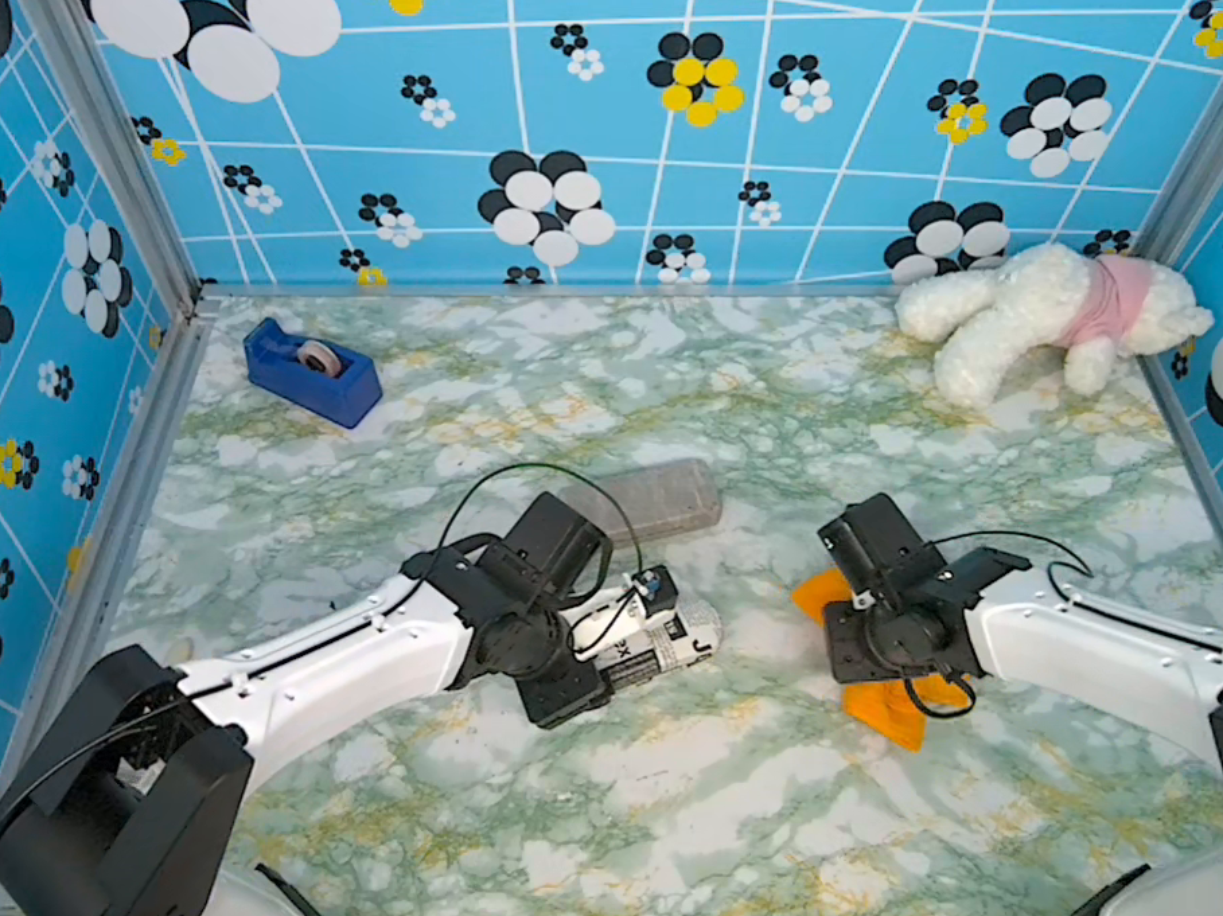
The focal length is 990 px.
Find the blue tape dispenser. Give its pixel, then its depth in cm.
(337, 385), 106.4 cm
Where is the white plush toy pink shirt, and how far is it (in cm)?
(1094, 307), 107.8 cm
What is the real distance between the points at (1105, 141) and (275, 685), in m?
1.04
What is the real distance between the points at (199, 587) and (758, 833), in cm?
57.7
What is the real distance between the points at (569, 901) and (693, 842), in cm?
11.4
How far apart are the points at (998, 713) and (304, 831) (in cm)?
61.7
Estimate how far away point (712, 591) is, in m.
0.97
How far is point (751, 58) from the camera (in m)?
1.04
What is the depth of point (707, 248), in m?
1.23
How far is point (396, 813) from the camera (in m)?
0.84
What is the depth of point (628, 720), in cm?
88.1
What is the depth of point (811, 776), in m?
0.86
